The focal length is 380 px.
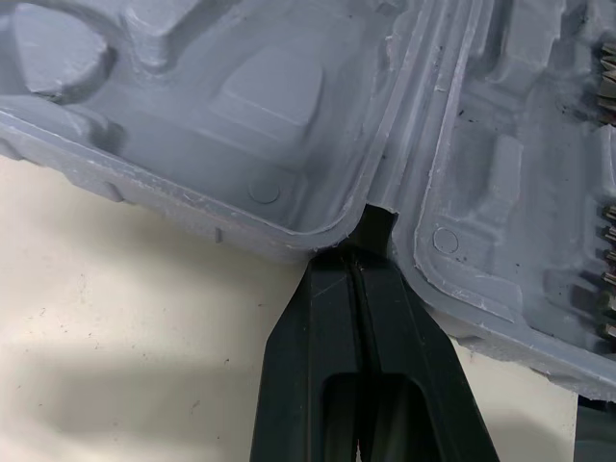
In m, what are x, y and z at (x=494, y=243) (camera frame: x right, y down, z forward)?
(0.052, 0.004, 0.106)

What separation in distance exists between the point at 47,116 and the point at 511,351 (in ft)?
0.370

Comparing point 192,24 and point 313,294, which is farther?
point 192,24

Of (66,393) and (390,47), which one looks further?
(390,47)

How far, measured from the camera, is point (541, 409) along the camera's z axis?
3.75 inches

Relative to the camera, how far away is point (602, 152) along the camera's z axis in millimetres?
122

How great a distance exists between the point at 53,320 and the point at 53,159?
0.038 metres

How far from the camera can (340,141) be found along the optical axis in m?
0.104

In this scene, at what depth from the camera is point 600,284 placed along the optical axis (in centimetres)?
10.8

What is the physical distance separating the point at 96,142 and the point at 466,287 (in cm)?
8.7

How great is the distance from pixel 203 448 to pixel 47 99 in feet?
0.282

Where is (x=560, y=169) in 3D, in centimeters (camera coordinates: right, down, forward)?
(8.2, -1.9, 12.3)

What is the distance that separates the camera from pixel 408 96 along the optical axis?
105 millimetres

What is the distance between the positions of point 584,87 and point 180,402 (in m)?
0.169

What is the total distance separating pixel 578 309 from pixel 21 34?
0.163 meters

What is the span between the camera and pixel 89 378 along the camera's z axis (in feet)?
0.282

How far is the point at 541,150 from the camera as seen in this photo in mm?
125

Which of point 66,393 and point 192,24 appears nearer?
point 66,393

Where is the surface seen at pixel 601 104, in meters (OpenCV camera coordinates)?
(0.107, -0.046, 0.137)

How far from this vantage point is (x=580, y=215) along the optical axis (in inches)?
4.58

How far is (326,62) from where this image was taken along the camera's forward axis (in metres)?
0.118
